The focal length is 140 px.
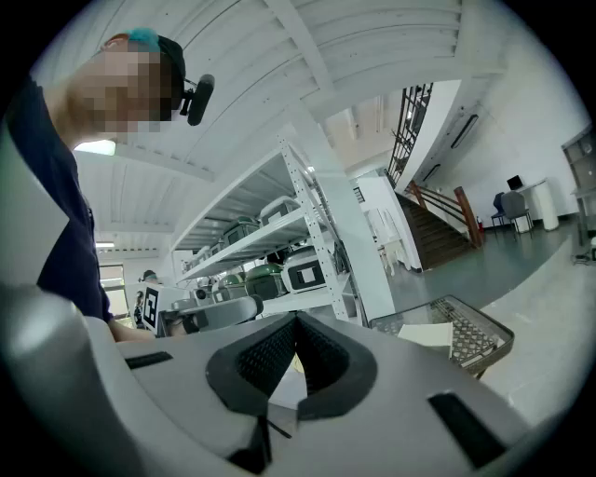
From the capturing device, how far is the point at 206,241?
4.548ft

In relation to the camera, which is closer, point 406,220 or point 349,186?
point 349,186

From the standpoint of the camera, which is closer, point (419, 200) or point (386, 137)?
point (419, 200)

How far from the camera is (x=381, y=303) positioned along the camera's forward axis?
2.833 ft

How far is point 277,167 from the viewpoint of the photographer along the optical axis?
32.04 inches

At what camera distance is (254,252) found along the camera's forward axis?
3.514ft

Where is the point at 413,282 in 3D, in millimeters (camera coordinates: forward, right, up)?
(1945, 1978, -728)

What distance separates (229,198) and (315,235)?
720 millimetres

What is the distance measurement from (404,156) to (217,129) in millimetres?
4786

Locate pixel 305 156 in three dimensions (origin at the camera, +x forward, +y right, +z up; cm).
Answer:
(122.4, 6.9, 81.3)

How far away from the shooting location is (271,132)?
137.4 centimetres

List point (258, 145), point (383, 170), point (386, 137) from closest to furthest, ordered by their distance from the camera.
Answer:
point (258, 145) → point (386, 137) → point (383, 170)

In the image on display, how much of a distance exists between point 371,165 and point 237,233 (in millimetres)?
6145

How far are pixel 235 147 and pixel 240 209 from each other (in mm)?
1098

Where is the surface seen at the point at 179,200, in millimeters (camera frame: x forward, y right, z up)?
(1920, -2051, 682)

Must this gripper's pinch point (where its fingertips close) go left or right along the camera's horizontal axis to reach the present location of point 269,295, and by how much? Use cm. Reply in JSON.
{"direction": "left", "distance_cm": 18.4}

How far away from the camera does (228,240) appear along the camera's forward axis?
3.379ft

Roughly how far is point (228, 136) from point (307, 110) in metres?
1.01

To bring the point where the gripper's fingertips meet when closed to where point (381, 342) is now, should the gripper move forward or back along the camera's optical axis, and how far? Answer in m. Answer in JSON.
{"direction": "back", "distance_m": 0.045}

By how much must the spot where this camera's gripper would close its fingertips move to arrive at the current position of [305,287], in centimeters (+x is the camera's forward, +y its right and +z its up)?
(67.7, 4.8, -21.9)

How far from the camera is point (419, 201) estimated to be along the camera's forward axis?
3465 millimetres

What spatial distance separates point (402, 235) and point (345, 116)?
12.995 feet

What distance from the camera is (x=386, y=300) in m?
0.85

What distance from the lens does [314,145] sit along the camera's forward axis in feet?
3.60

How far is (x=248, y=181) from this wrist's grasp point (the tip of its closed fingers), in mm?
908

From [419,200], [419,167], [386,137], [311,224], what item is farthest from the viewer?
[386,137]

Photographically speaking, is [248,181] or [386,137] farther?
[386,137]
